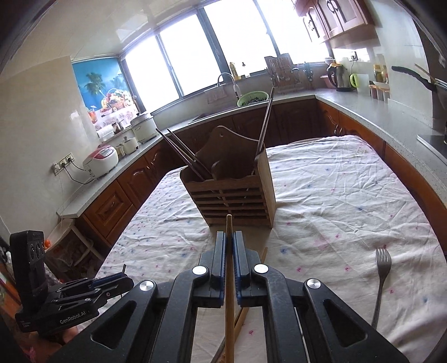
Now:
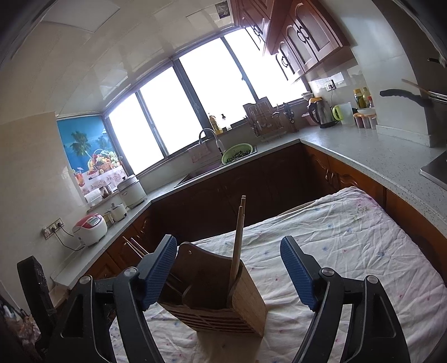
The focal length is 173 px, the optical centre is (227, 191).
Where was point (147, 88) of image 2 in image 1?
[167, 32]
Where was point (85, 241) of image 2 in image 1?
[95, 173]
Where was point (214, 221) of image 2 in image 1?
hidden
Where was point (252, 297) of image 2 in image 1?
[268, 179]
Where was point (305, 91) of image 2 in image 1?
[327, 56]
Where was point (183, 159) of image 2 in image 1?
[199, 99]
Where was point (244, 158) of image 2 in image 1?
[259, 103]
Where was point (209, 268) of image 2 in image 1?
[235, 149]
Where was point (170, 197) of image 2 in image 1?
[183, 132]
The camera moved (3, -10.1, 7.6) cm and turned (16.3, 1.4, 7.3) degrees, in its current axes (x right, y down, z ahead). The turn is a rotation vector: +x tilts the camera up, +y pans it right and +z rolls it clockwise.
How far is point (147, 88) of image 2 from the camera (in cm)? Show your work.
In image 1: (167, 32)
Lens distortion: too large to triangulate
Depth ≈ 183.6 cm
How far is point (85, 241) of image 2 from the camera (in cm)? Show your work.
In image 1: (95, 173)
Lens distortion: too large to triangulate
Depth ≈ 97.9 cm
